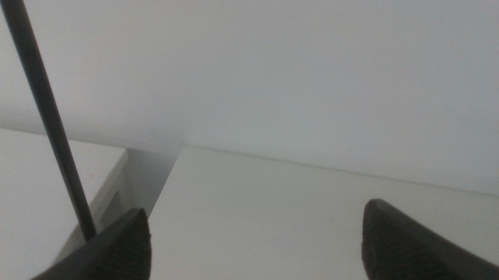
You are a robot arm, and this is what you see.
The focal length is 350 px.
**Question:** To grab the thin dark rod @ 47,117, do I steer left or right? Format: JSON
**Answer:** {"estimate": "left"}

